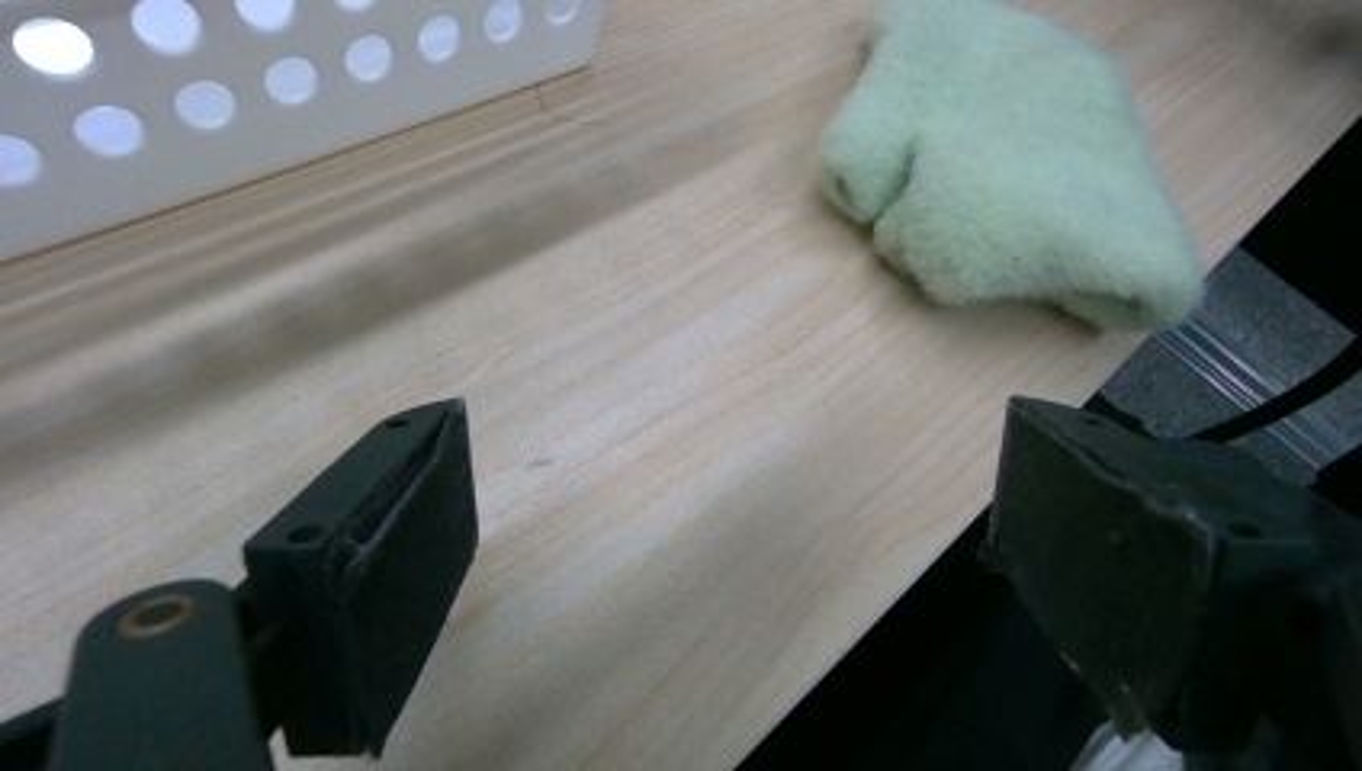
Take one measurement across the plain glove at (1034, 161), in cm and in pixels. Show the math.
True span ≈ 7.9 cm
Endpoints: (826, 131), (1160, 179)
Span in pixels = √((1160 - 826)² + (179 - 131)²) = 337 px
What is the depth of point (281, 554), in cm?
6.0
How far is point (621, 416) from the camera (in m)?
0.132
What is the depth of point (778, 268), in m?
0.158
